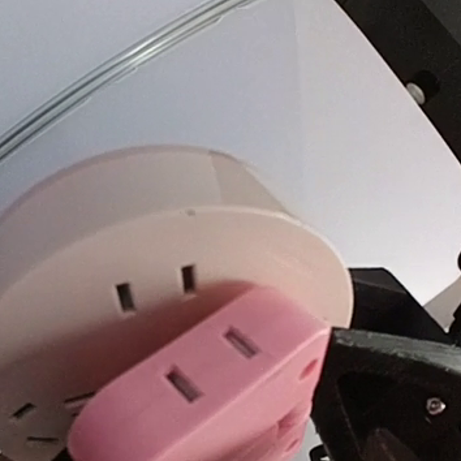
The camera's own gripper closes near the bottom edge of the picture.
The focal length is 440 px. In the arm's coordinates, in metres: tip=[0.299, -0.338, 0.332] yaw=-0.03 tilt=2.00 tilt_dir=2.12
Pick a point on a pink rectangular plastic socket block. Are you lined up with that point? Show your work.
Pink rectangular plastic socket block: at (193, 427)
Where the gripper would land, going straight down: (237, 454)
Offset right in the picture ≈ -0.014 m
Offset up in the picture ≈ -0.033 m (measured parallel to the ground, though from here the point appears above the landing spot)
Picture right, in the arm's axes = (cos(yaw), sin(yaw)) = (cos(-0.03), sin(-0.03)) = (1.000, -0.030)
Picture up, in the arm's axes = (-sin(yaw), cos(yaw)) = (0.030, 1.000)
Move = offset right · picture right + offset up · picture up = -0.014 · (1.000, -0.030) + (-0.033) · (0.030, 1.000) = (-0.015, -0.033) m
Goal = tip + move = (0.299, -0.338) + (-0.015, -0.033) = (0.284, -0.371) m
Length of the move = √((-0.015)² + (-0.033)²) = 0.036 m
Lined up (within 0.02 m)? 0.036 ≥ 0.02, so no
